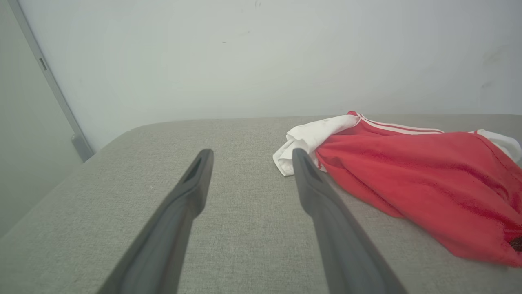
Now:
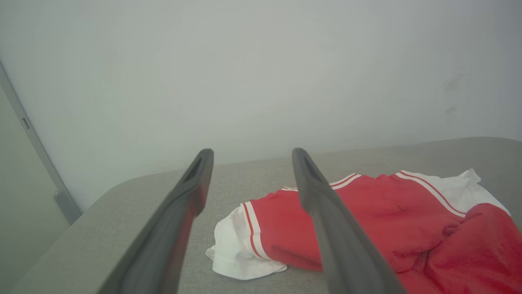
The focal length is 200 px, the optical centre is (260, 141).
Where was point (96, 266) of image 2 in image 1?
[109, 193]
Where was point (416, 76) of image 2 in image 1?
[454, 43]
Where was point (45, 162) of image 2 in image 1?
[60, 104]
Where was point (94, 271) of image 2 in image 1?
[107, 197]
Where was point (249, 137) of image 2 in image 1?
[265, 94]
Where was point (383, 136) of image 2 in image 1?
[406, 107]
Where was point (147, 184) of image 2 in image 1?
[161, 128]
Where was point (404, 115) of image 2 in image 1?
[433, 87]
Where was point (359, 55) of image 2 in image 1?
[396, 11]
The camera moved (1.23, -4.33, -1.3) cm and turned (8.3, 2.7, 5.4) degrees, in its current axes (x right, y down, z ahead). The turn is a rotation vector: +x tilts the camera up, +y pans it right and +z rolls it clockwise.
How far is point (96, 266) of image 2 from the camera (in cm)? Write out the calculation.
Match in image 1: (109, 193)
Lens distortion: too large to triangulate
Depth ≈ 27.5 cm
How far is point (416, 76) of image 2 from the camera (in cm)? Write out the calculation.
Match in image 1: (454, 43)
Lens distortion: too large to triangulate
Depth ≈ 64.4 cm
